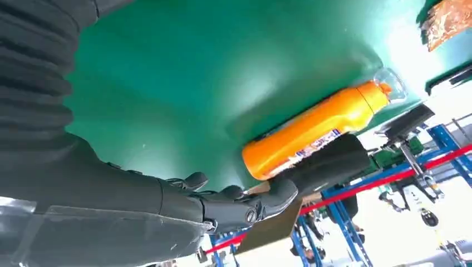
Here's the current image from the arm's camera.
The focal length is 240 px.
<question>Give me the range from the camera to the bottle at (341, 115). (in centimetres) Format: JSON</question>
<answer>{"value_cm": 38.1}</answer>
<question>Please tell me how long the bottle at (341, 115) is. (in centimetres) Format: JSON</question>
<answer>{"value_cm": 28.8}</answer>
